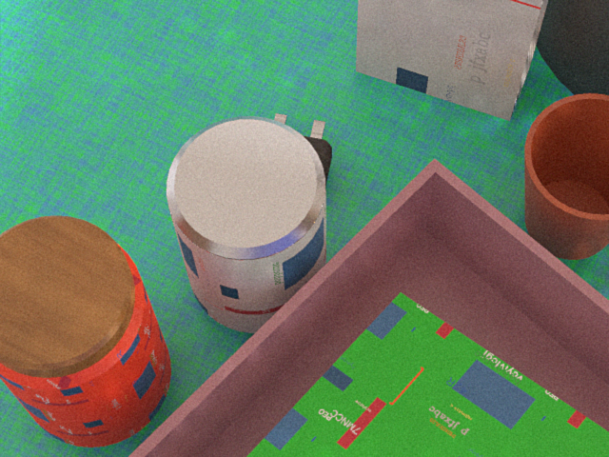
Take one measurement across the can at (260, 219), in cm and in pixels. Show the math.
Actual span ≈ 7.1 cm
Edge pixels: (179, 243), (325, 201)
Apparent span = √((325 − 179)² + (243 − 201)²) = 152 px
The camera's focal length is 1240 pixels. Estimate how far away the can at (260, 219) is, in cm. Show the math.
Depth = focal length × actual span ÷ apparent span = 1240 × 7.1 ÷ 152 = 57.9 cm
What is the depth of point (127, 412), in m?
0.60
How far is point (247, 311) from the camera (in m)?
0.62
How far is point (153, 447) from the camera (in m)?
0.56
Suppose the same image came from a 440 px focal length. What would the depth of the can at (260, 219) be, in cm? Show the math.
Depth = focal length × actual span ÷ apparent span = 440 × 7.1 ÷ 152 = 20.6 cm
